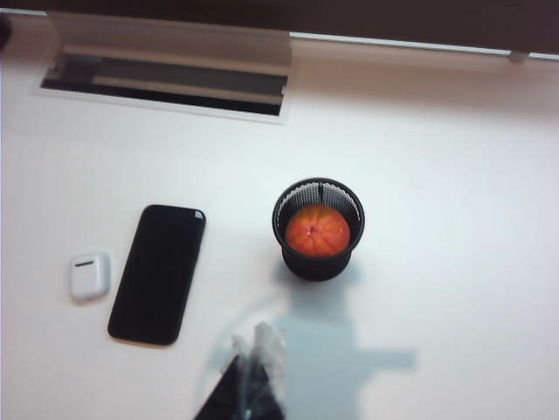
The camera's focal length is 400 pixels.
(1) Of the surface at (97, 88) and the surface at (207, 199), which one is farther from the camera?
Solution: surface at (97, 88)
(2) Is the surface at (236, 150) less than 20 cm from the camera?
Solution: No.
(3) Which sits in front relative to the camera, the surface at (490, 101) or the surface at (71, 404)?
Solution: surface at (71, 404)
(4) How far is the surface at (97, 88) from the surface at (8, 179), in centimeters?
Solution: 18.2
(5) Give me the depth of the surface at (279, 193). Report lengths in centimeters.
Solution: 51.6
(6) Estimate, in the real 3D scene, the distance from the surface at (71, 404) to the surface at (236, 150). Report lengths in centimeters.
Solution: 35.6
